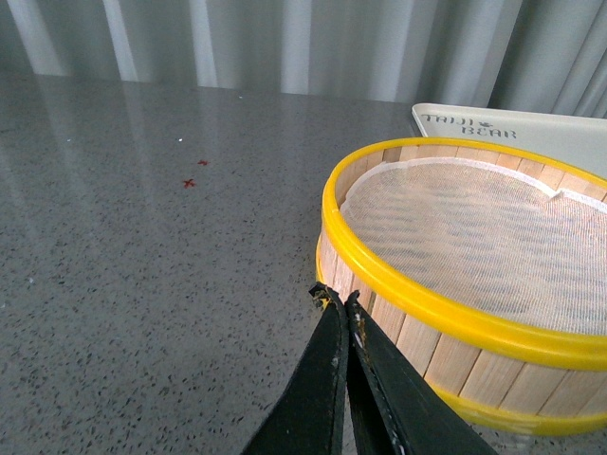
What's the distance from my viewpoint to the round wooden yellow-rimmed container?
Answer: roughly 16.5 cm
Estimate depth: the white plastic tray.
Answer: roughly 59.5 cm
